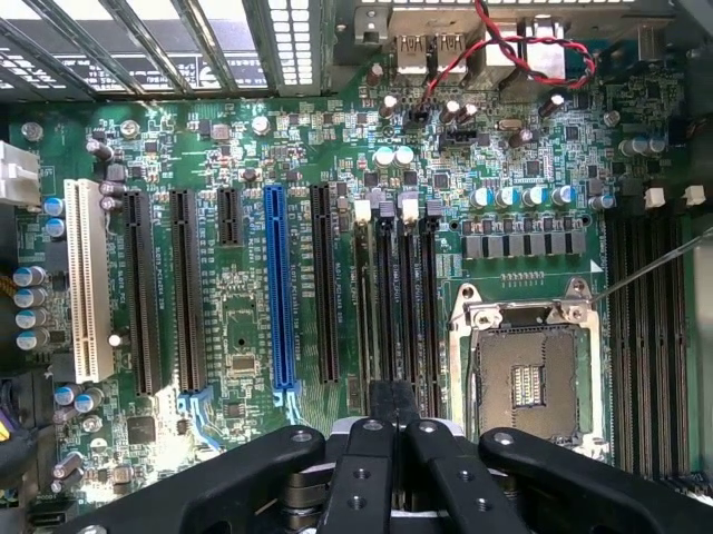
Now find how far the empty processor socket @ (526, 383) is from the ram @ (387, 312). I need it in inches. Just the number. 3.1
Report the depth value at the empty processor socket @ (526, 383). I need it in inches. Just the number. 8.4
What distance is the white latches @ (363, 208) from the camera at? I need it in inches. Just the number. 7.5
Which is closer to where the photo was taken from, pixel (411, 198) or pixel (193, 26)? pixel (193, 26)
